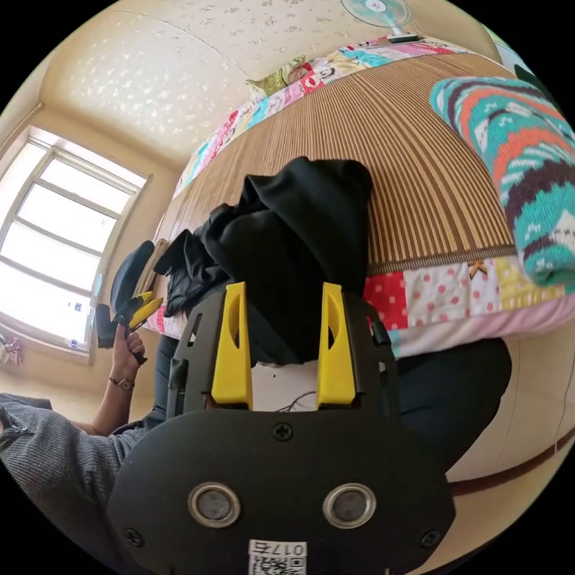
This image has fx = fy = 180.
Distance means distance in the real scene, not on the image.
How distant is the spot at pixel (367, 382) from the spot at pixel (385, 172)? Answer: 27.6 cm
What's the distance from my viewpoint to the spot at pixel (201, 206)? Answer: 60.9 cm
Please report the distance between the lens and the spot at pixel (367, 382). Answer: 6.3 cm
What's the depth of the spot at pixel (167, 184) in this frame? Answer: 143.0 cm
